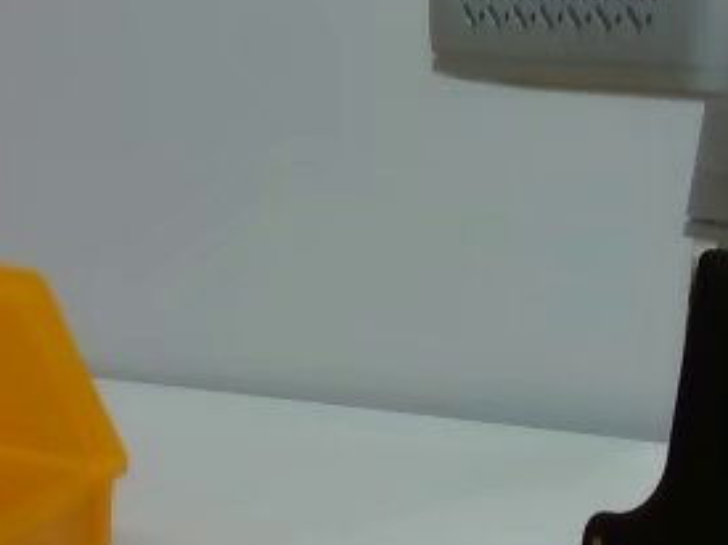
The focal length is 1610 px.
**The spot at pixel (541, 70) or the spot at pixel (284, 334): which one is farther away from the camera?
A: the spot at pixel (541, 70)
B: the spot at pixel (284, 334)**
B

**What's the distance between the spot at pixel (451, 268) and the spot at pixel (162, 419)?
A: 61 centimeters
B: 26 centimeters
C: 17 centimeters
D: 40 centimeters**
C

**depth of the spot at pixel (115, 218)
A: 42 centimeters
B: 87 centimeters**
B

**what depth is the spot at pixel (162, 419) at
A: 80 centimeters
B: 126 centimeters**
A

